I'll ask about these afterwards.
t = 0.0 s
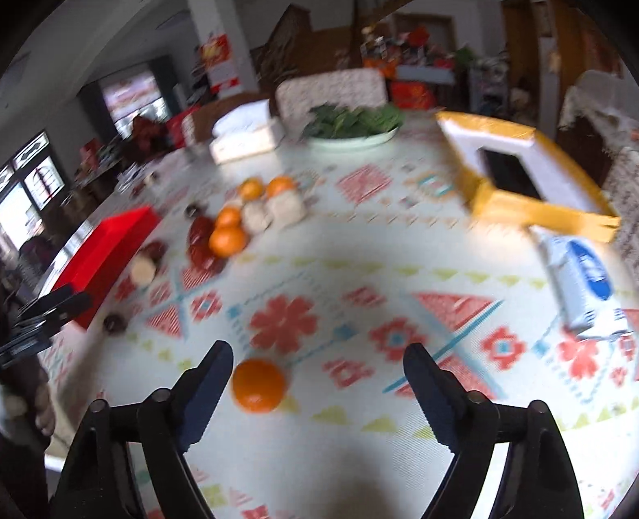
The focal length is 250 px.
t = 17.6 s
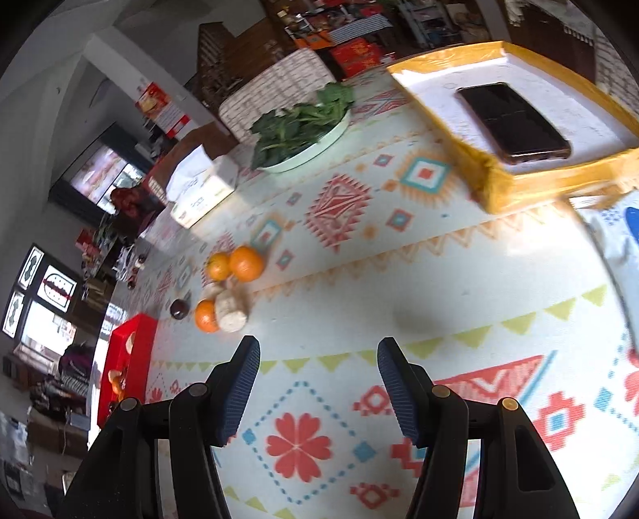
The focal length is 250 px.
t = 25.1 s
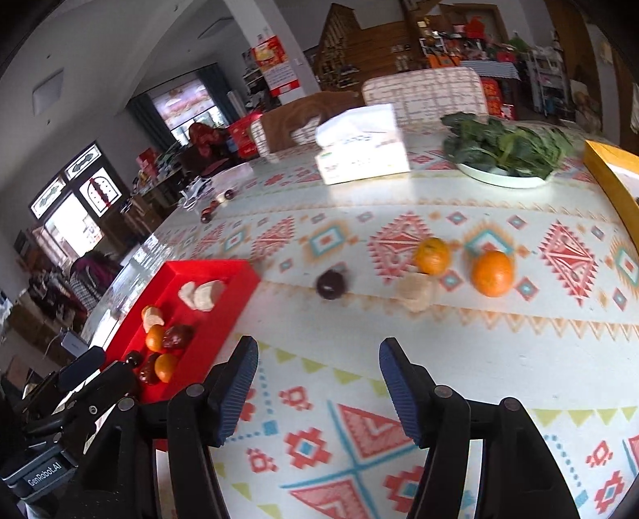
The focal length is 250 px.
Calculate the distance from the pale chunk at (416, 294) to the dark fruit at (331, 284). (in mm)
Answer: 75 mm
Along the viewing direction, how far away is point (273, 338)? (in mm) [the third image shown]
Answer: 224 mm
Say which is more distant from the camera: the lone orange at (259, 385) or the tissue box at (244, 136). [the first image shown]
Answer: the tissue box
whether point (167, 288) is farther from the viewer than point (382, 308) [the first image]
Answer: yes
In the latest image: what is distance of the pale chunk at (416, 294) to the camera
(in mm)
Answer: 177 mm
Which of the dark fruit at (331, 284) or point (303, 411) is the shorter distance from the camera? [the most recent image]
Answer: point (303, 411)
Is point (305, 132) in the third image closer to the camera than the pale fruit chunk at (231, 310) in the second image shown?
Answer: no
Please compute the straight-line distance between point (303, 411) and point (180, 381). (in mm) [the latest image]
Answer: 125 mm
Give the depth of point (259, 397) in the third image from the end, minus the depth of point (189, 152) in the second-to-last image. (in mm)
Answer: -711 mm
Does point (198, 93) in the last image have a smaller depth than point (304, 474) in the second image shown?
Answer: no
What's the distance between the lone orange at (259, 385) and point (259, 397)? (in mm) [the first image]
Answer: 7 mm
